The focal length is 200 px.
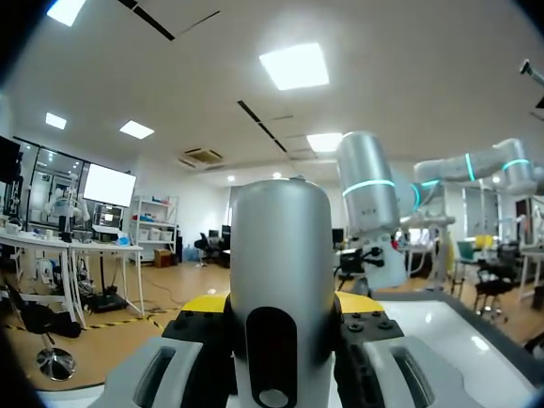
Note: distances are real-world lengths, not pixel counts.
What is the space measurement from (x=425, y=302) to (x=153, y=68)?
2914 millimetres

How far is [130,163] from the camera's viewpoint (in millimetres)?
4139

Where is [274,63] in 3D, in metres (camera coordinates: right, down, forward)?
(0.001, -1.374, 1.587)

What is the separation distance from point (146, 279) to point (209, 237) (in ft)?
8.715

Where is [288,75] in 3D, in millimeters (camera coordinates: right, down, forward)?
(151, -1342, 1755)

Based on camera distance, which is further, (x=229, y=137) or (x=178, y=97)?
(x=229, y=137)

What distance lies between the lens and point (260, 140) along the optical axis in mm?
3488

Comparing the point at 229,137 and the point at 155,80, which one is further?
the point at 229,137

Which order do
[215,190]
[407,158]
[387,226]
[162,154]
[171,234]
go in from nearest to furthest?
1. [387,226]
2. [407,158]
3. [162,154]
4. [171,234]
5. [215,190]

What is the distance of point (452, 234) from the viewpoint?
3.662m

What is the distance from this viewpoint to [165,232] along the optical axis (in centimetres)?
439.0

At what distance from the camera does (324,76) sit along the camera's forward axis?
1.711m

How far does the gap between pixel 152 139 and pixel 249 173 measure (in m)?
2.541

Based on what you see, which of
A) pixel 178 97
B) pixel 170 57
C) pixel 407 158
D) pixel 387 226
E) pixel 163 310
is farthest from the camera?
pixel 407 158

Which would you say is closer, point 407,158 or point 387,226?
point 387,226

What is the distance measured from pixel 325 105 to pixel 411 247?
3543mm

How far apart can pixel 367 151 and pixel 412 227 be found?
4.907ft

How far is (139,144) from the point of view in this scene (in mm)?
3509

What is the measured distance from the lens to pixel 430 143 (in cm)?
258.7

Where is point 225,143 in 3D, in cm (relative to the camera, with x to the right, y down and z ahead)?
(-89.0, -116.5, 362.0)

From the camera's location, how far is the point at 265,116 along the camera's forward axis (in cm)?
271.0

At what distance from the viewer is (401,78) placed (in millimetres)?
1505

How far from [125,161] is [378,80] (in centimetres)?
575.0
